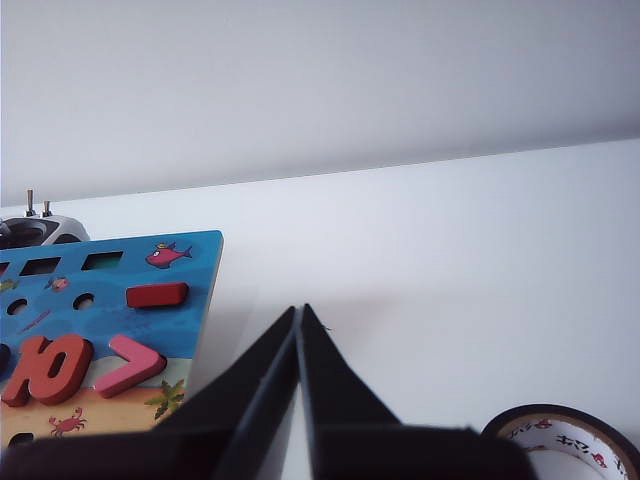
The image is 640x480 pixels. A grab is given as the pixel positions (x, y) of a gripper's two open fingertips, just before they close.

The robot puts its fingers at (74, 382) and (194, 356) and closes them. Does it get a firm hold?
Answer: No

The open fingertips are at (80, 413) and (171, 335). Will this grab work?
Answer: Yes

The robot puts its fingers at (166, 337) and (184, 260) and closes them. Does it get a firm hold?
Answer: Yes

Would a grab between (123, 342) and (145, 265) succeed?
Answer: No

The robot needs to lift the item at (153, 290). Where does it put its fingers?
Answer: [[115, 299], [202, 298]]

